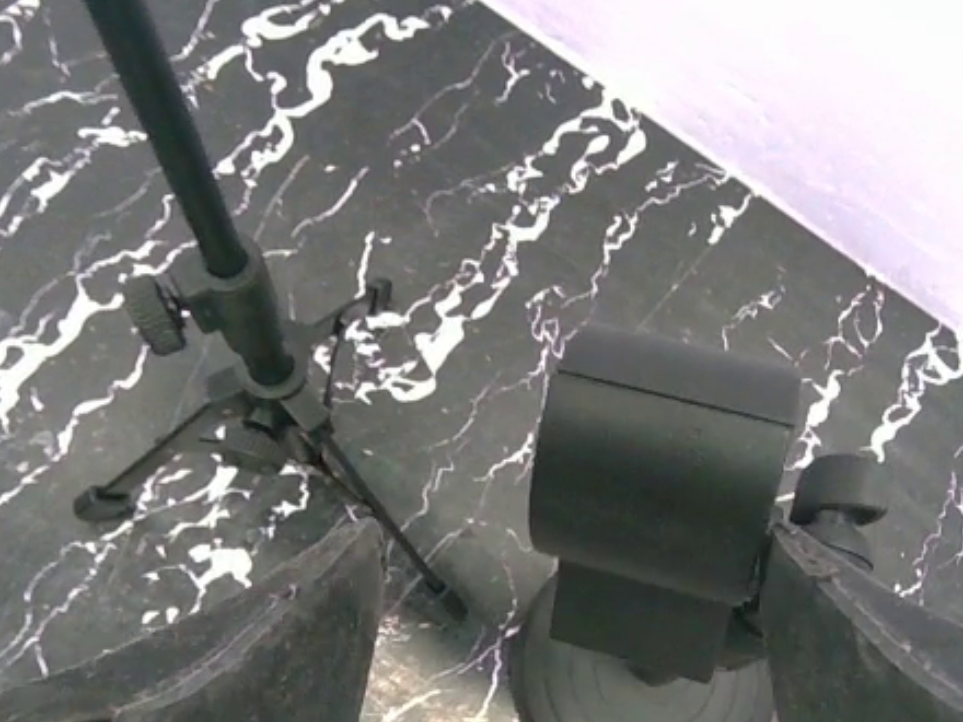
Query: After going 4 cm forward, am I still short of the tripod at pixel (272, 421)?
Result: Yes.
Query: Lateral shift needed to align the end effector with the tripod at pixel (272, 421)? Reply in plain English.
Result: About 10.0 cm to the left, I think.
